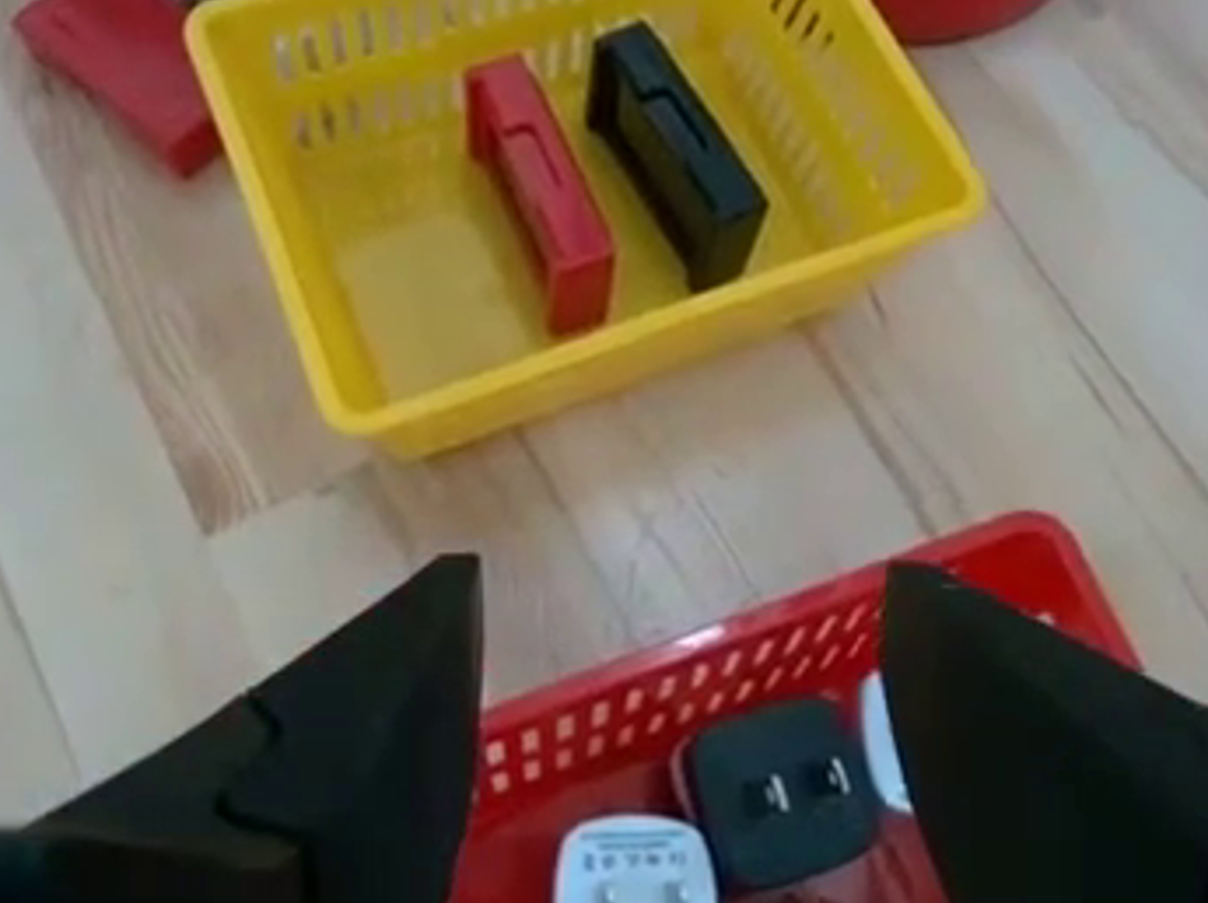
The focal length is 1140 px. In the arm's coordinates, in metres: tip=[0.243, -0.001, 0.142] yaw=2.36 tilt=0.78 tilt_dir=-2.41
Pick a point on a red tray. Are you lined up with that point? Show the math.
Red tray: at (582, 740)
Where the gripper would land if lowered vertically: (588, 782)
Offset right in the image ≈ -0.002 m
Offset up in the image ≈ 0.006 m
Image right, in the arm's axes = (cos(yaw), sin(yaw)) = (cos(2.36), sin(2.36)) = (-0.710, 0.704)
Image up, in the arm's axes = (-sin(yaw), cos(yaw)) = (-0.704, -0.710)
Move = offset right × image right + offset up × image up = -0.002 × (-0.710, 0.704) + 0.006 × (-0.704, -0.710) = (-0.003, -0.006) m
Target = tip + move = (0.243, -0.001) + (-0.003, -0.006) = (0.240, -0.007) m
Length of the move = √((-0.003)² + (-0.006)²) = 0.007 m
Lined up (within 0.02 m)? 0.007 < 0.02, so yes
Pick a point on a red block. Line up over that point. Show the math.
Red block: at (99, 26)
Where the gripper would land if lowered vertically: (588, 782)
Offset right in the image ≈ -0.131 m
Offset up in the image ≈ 0.190 m
Image right, in the arm's axes = (cos(yaw), sin(yaw)) = (cos(2.36), sin(2.36)) = (-0.710, 0.704)
Image up, in the arm's axes = (-sin(yaw), cos(yaw)) = (-0.704, -0.710)
Move = offset right × image right + offset up × image up = -0.131 × (-0.710, 0.704) + 0.190 × (-0.704, -0.710) = (-0.041, -0.227) m
Target = tip + move = (0.243, -0.001) + (-0.041, -0.227) = (0.202, -0.228) m
Length of the move = √((-0.041)² + (-0.227)²) = 0.231 m
Lined up before the move (within 0.02 m)? 0.231 ≥ 0.02, so no
